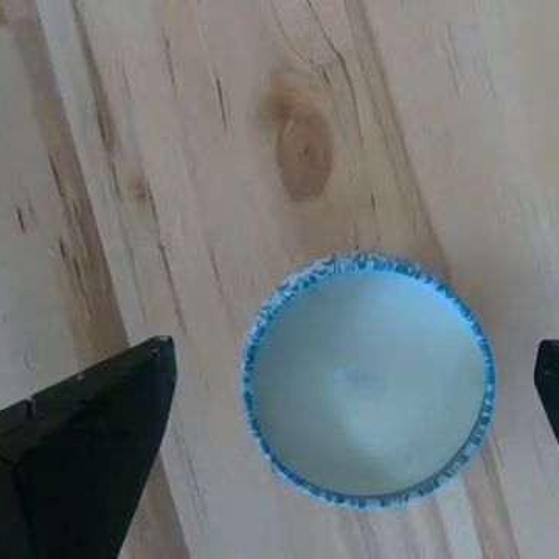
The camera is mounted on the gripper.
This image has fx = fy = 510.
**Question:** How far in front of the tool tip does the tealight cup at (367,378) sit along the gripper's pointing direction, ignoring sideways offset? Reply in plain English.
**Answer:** Depth-wise, along the approach, the tealight cup at (367,378) lies in front of the fingers by 0.013 metres.

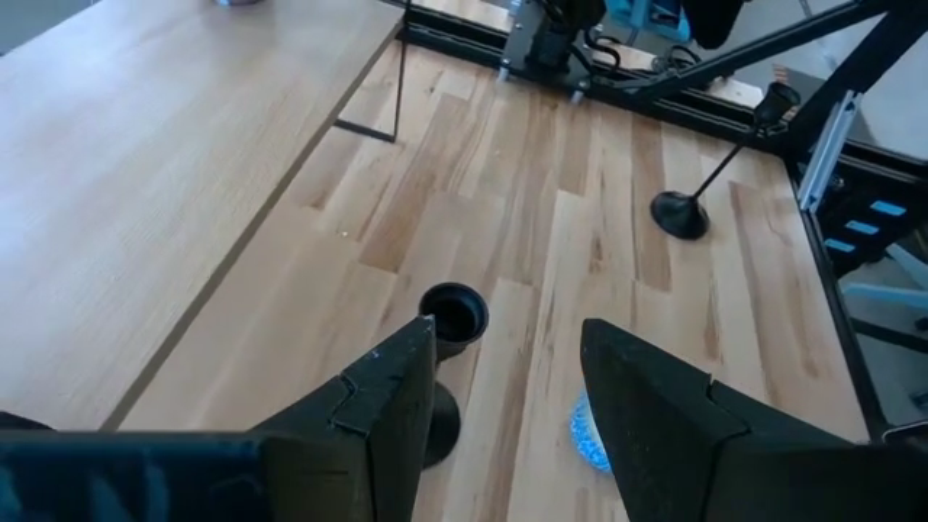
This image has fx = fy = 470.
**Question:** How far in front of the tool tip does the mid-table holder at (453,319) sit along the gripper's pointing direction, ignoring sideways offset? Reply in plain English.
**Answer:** Depth-wise, along the approach, the mid-table holder at (453,319) lies in front of the fingers by 0.106 metres.

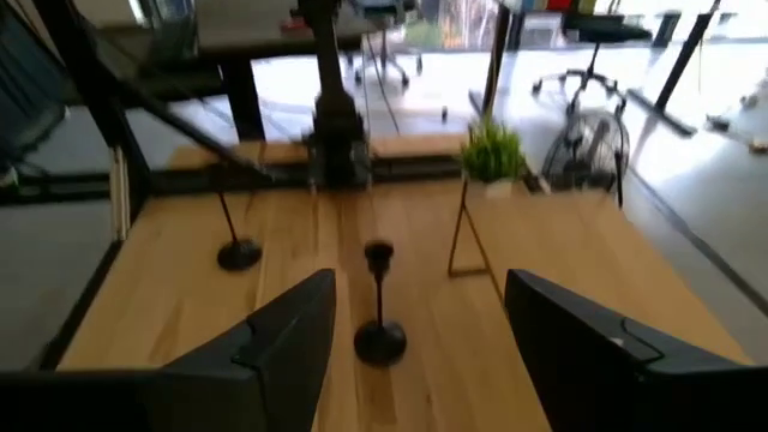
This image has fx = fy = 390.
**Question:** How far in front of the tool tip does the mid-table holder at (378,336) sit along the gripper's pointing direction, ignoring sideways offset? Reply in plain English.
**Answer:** Depth-wise, along the approach, the mid-table holder at (378,336) lies in front of the fingers by 0.316 metres.

